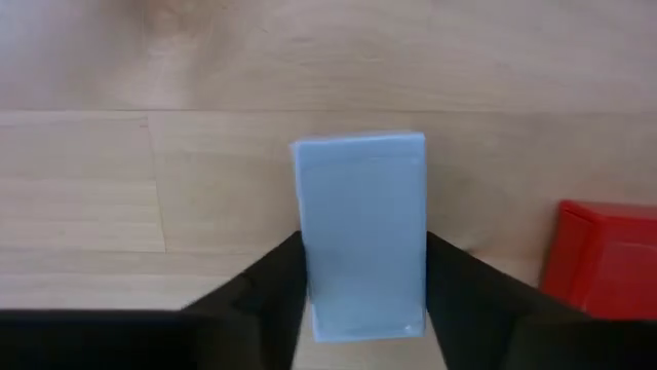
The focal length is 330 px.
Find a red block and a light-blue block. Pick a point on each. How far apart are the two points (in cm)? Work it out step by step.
Red block: at (596, 248), depth ≈ 8.8 cm
Light-blue block: at (361, 173), depth ≈ 8.6 cm
Gap across the image ≈ 6.6 cm
Depth gap = 8.8 - 8.6 = 0.2 cm
Distance = √(gap across the image² + depth gap²) = √(6.6² + 0.2²) = 6.6 cm
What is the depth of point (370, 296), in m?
0.10
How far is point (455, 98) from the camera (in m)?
0.09
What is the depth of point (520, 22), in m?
0.08
